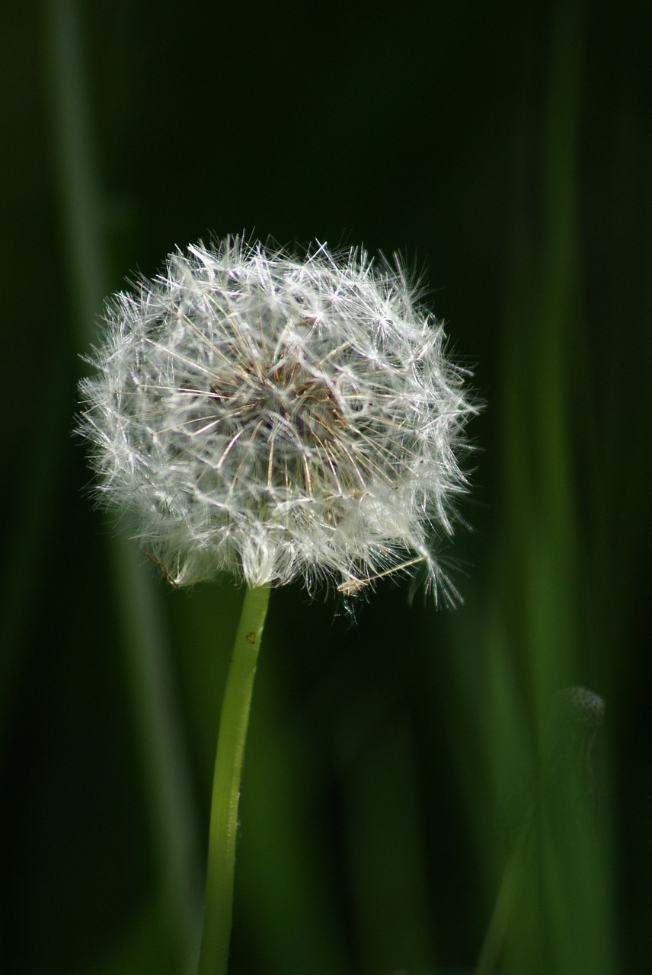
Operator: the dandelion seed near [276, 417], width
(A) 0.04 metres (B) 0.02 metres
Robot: A
